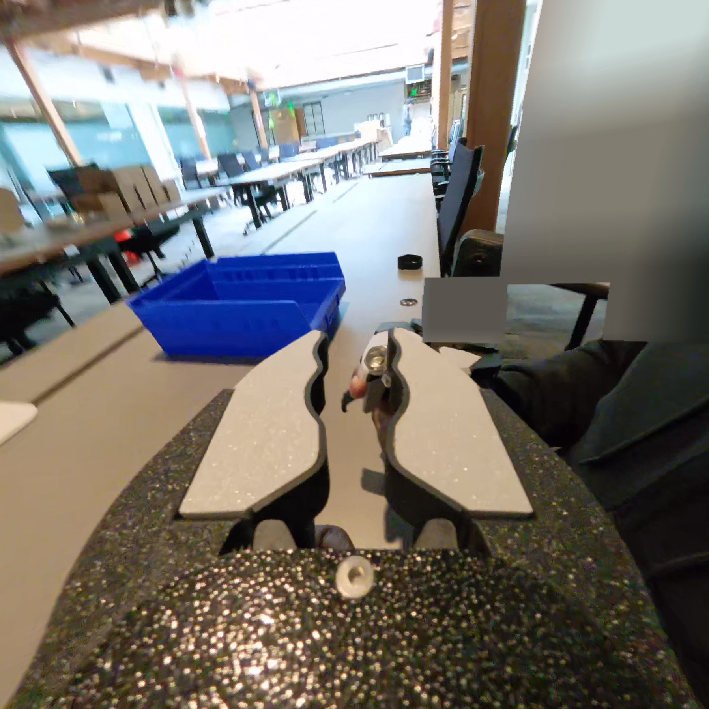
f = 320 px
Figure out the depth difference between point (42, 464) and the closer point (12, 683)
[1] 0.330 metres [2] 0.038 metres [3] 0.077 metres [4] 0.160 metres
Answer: 4
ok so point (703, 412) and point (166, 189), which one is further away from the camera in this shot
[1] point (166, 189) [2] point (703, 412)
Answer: 1
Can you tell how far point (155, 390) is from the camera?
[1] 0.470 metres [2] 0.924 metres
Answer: 1
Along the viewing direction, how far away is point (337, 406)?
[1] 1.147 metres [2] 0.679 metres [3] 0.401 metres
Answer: 3
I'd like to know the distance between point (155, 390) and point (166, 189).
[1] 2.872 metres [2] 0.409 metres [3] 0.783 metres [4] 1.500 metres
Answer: 1
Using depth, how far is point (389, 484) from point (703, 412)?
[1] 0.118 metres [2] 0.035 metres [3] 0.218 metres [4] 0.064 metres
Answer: 3
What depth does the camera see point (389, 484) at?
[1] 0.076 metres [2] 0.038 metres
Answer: 1
